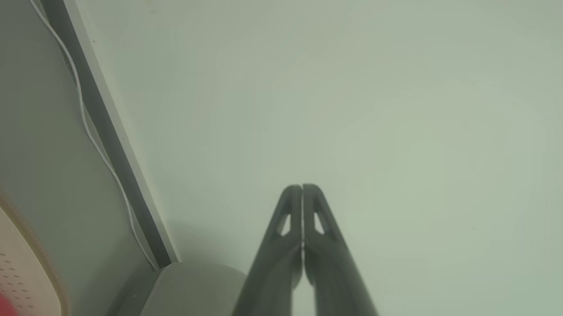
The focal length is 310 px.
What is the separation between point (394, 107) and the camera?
63.8cm

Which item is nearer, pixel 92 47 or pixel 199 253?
pixel 92 47

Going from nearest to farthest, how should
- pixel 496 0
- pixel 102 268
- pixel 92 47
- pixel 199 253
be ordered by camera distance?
pixel 496 0
pixel 92 47
pixel 102 268
pixel 199 253

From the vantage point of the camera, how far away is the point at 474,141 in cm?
65.0

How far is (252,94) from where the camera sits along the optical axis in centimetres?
66.4

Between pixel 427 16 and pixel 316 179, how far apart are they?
1.342 ft

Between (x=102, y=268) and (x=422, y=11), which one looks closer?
(x=422, y=11)

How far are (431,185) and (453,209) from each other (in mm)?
97

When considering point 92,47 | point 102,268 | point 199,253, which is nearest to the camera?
point 92,47

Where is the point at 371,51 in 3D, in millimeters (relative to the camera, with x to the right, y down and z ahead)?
(173, -204, 590)

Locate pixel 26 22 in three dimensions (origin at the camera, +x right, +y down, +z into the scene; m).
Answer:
(-0.455, -0.242, 0.579)

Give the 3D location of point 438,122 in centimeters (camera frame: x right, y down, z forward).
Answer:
(33.5, -7.8, 64.0)

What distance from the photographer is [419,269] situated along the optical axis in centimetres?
84.7

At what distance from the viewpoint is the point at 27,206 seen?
56.0 cm

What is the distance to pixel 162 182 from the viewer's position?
81.4cm

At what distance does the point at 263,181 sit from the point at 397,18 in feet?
1.494

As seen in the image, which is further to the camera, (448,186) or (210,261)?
(210,261)

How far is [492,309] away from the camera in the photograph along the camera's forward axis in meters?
0.882

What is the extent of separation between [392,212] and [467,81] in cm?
35.1

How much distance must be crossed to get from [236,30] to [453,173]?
568mm

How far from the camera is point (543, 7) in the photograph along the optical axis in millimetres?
515

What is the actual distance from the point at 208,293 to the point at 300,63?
53.7 centimetres

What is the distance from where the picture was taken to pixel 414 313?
94.2cm
